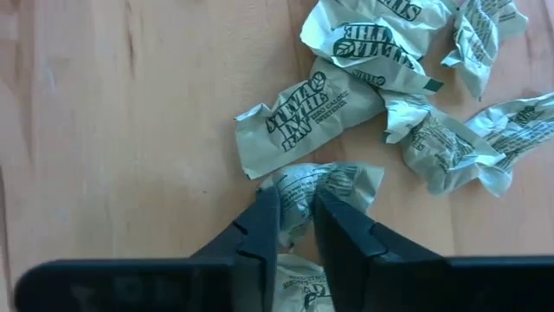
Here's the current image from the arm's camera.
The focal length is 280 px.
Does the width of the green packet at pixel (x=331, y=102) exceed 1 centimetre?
yes
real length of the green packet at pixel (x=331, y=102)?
5.3 centimetres
